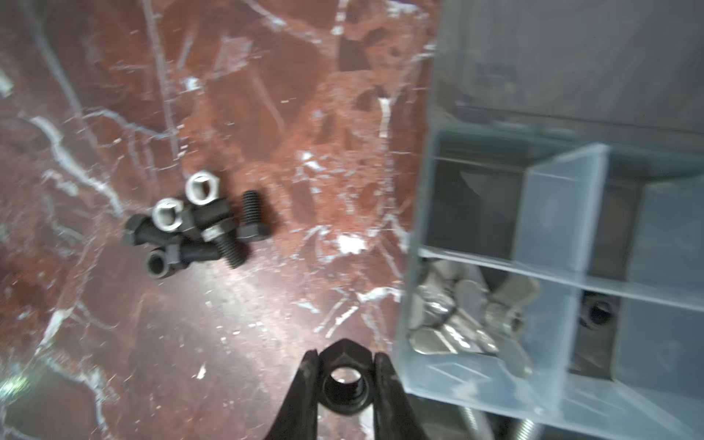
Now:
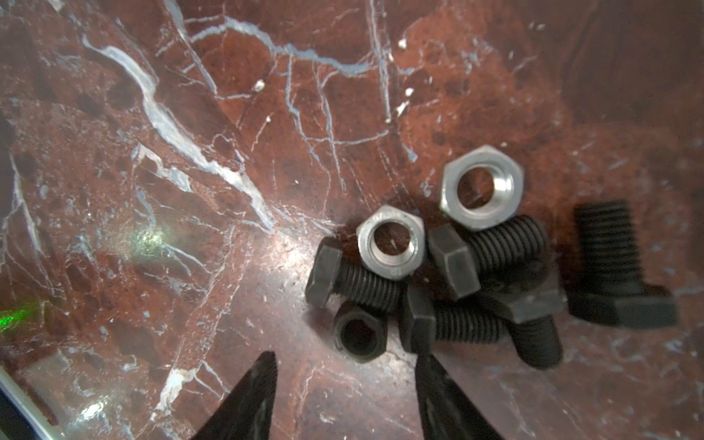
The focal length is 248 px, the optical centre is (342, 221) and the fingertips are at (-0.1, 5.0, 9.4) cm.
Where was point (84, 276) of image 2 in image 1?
out of view
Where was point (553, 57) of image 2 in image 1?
[237, 135]
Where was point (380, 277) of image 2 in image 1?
[162, 231]
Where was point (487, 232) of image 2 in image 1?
[203, 206]
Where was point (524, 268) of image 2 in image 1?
[221, 220]
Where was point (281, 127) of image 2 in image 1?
[126, 161]
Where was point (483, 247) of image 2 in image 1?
[199, 212]
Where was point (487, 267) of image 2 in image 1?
[204, 221]
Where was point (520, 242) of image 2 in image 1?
[216, 209]
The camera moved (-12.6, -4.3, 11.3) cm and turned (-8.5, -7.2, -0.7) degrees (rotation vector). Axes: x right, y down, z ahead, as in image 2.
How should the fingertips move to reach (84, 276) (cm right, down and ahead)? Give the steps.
Same point in image 1: out of view, so can't triangulate
Depth ≈ 14.6 cm
Right of the camera ≈ -15.3 cm
Down from the camera ≈ 3.0 cm
From the fingertips = (right, down, depth) - fingertips = (-15.3, 3.0, 14.6) - (-0.1, 5.0, 9.4) = (-15.2, -2.0, 5.2) cm
Is that point where the fingertips would close? no
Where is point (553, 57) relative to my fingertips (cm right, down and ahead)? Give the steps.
Same point in image 1: (237, 135)
Lens distortion: small
With the camera's turn undone = (237, 135) rotated by (8.5, 7.2, 0.7) degrees = (268, 95)
Shift in x = 268 - 553 = -285 px
Pixels from centre = 268 - 342 = -74 px
Depth = (focal length · move right - pixels from centre · move ahead) / shift = (248 · (-12.6) - (-74) · 11.3) / (-285) = (-3124.8 - (-836.2)) / (-285) = -2288.6 / (-285) = 8.0 cm
Right of the camera ≈ 6.8 cm
Down from the camera ≈ -5.0 cm
From the fingertips = (right, down, depth) - fingertips = (6.8, -5.0, 8.0) - (-0.1, 5.0, 9.4) = (6.9, -10.0, -1.4) cm
Is that point where the fingertips would close? no
